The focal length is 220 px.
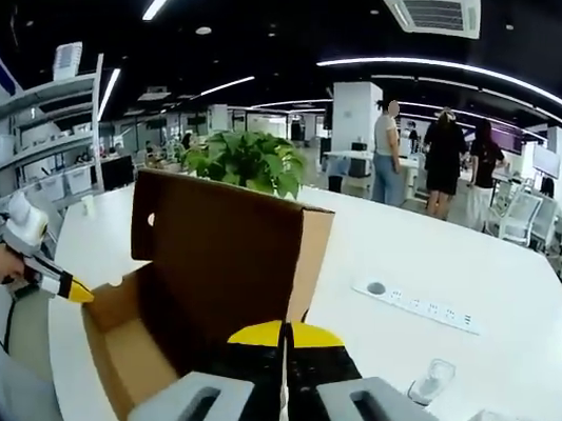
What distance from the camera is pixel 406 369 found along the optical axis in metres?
0.221

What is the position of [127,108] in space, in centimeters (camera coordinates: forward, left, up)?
(480.6, 443.0, 296.8)

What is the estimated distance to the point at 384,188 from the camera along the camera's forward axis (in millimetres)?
2572

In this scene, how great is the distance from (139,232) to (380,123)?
2690 mm

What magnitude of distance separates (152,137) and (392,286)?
7077 mm

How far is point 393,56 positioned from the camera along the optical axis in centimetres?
285.6

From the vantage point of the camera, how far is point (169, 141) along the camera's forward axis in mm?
5798

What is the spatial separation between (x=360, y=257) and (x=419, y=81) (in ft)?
18.361

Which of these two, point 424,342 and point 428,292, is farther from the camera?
point 428,292

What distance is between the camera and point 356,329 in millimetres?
312

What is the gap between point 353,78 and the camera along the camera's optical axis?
15.584 ft

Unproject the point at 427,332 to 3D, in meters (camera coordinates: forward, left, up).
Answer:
(0.280, -0.251, -0.207)

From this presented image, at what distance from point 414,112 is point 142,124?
779.5cm

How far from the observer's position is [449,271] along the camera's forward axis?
17.18 inches

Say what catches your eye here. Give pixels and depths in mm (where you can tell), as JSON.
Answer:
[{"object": "table", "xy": [509, 304]}, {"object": "shoe box", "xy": [129, 353], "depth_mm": 232}, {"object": "white power strip", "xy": [413, 306], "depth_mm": 345}]

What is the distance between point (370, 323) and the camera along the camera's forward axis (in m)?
0.321

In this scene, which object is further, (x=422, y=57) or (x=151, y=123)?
(x=151, y=123)

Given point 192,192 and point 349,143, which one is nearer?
point 192,192
